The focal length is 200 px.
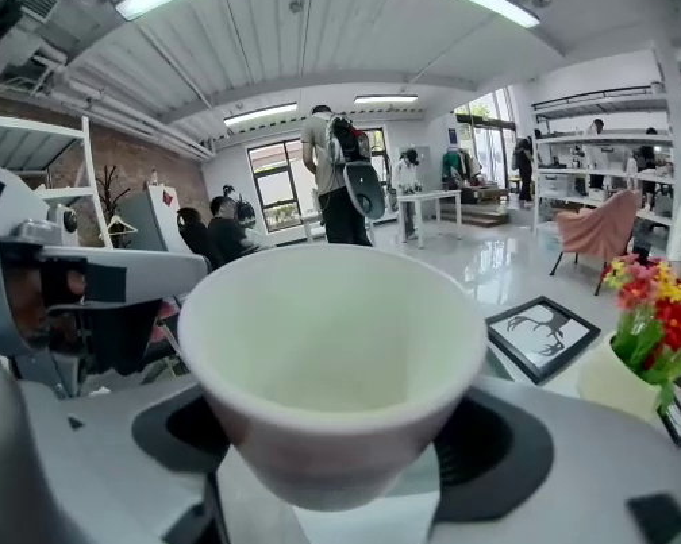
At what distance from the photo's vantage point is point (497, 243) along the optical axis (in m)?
2.444

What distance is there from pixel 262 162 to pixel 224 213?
120.54 inches

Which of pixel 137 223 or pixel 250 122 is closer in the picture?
pixel 137 223

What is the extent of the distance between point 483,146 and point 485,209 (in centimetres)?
247.9

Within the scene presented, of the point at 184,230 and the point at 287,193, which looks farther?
the point at 287,193

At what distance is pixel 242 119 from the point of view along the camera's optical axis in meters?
2.527

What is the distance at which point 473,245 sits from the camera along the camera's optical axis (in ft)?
8.413

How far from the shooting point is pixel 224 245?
1656 mm

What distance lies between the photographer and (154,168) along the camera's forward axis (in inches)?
86.93

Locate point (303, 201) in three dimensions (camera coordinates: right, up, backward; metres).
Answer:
(-0.869, 1.673, -4.641)

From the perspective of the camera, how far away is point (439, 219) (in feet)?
10.546

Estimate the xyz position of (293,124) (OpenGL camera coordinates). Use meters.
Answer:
(-0.985, 3.252, -3.844)

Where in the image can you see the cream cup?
[334, 374]

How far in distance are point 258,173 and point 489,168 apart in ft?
19.739

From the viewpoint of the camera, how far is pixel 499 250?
7.396 ft

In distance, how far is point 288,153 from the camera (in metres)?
4.162

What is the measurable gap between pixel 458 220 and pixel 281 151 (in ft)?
12.784
